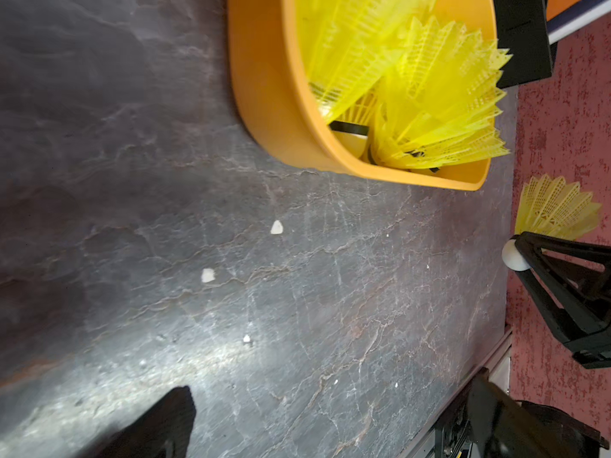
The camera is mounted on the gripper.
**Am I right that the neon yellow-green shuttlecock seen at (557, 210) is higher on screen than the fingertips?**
yes

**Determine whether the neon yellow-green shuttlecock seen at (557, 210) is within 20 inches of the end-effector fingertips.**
yes

